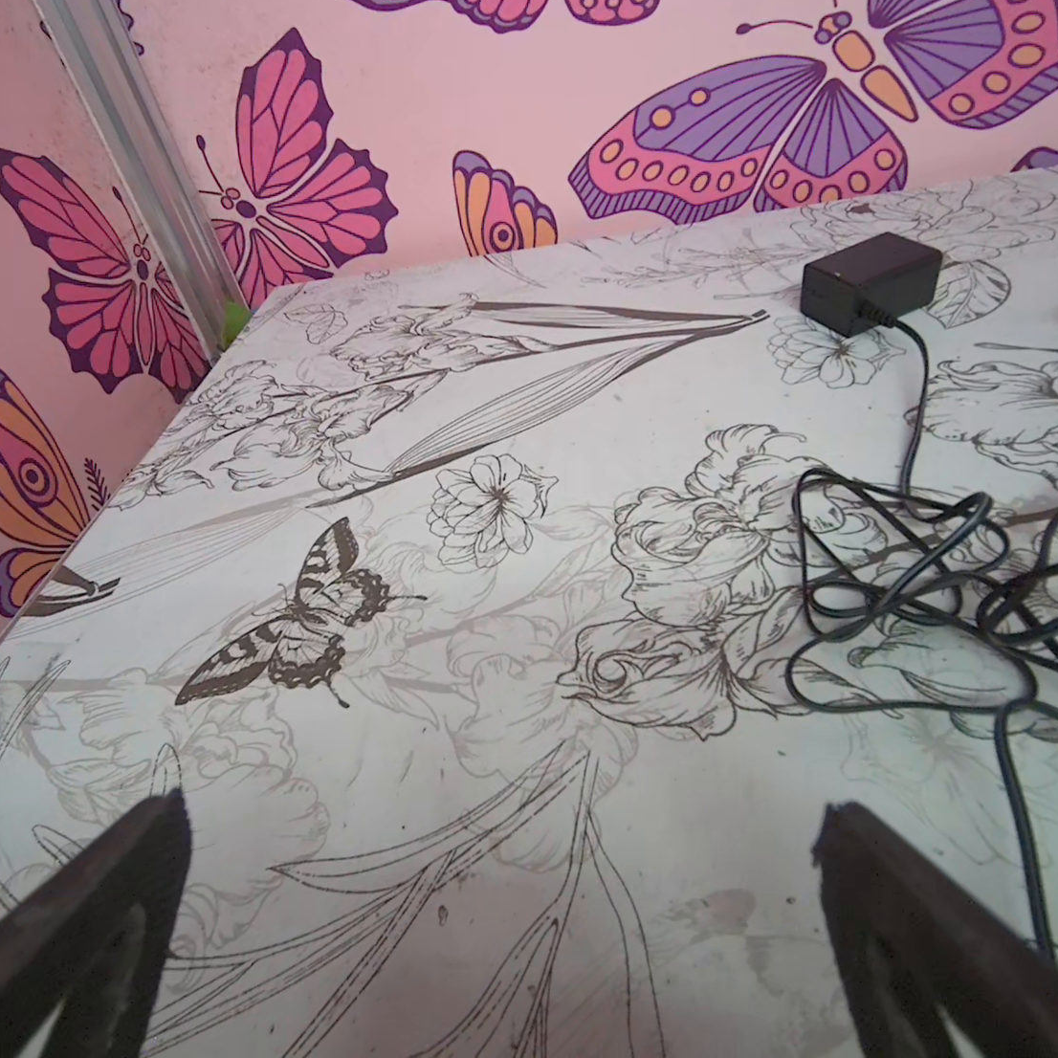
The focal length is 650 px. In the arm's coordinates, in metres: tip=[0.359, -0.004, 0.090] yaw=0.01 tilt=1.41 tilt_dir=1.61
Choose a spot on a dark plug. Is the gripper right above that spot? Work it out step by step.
Dark plug: pixel (869, 282)
Going straight down, the gripper lands at: (561, 1033)
Error right in the image: about 0.167 m
Error up in the image: about 0.235 m
Image right, in the arm's axes = (cos(yaw), sin(yaw)) = (cos(0.01), sin(0.01)) = (1.000, 0.010)
Image up, in the arm's axes = (-sin(yaw), cos(yaw)) = (-0.010, 1.000)
Move = error right * image right + error up * image up = 0.167 * (1.000, 0.010) + 0.235 * (-0.010, 1.000) = (0.165, 0.237) m
Goal = tip + move = (0.359, -0.004) + (0.165, 0.237) = (0.524, 0.233) m
Distance to move = sqrt(0.165^2 + 0.237^2) = 0.289 m
Lined up (within 0.02 m)? 0.289 >= 0.02, so no
